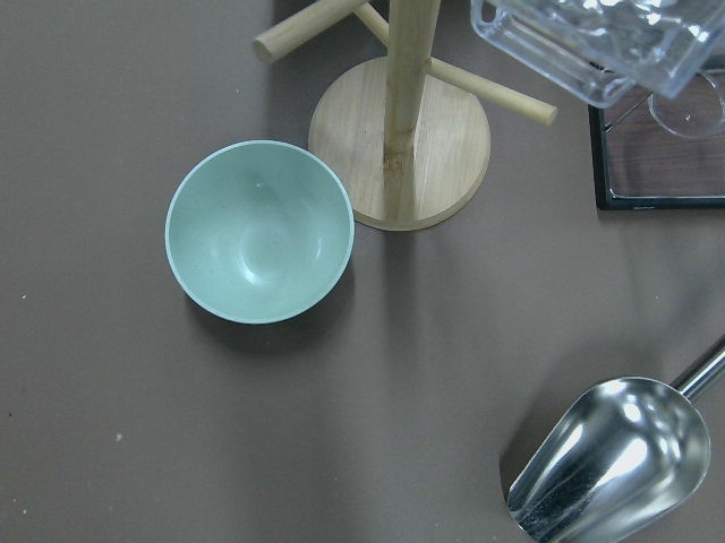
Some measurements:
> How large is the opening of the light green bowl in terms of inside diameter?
13 centimeters
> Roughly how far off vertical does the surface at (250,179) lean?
35 deg
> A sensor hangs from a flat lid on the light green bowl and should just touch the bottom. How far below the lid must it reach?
5 centimeters
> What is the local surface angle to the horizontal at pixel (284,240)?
4 deg
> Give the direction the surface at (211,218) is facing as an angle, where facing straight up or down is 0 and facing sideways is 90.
54 deg
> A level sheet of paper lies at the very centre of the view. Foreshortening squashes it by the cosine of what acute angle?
10 deg
